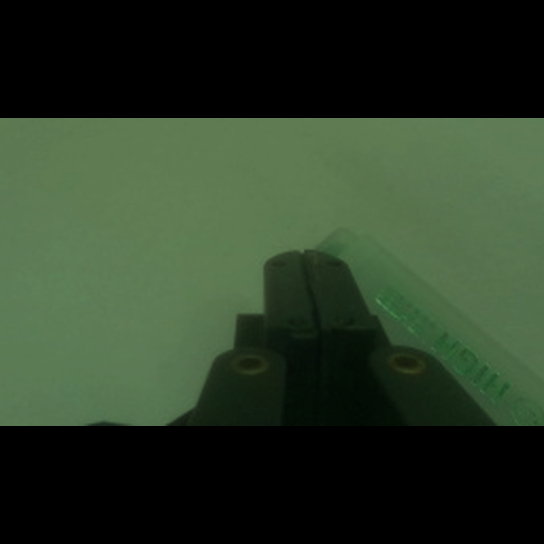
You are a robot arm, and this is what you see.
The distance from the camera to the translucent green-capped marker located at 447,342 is 10 cm.
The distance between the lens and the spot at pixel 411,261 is 14 cm.
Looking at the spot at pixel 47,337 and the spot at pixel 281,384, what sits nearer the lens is the spot at pixel 281,384.
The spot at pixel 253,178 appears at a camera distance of 16 cm.
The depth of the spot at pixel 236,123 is 17 cm.
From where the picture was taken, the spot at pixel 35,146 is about 16 cm away.
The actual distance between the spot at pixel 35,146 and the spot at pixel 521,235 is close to 17 cm.
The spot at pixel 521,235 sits 14 cm from the camera.
